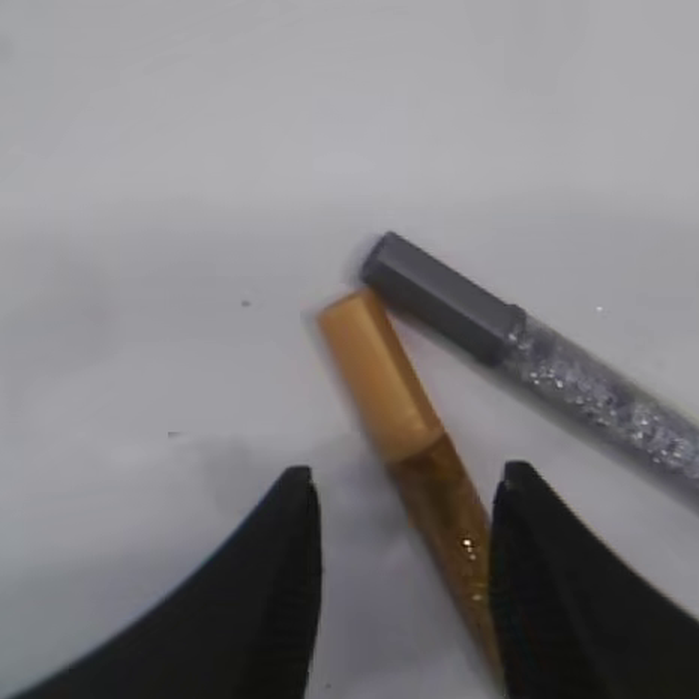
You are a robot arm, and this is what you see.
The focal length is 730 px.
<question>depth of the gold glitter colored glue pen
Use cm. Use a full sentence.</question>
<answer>From the viewpoint of this photo, the gold glitter colored glue pen is 14.4 cm away.</answer>
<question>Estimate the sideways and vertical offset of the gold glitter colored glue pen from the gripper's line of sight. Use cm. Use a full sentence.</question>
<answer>The planar move that aligns the end effector with the gold glitter colored glue pen is 0.7 cm to the right and 1.6 cm down.</answer>
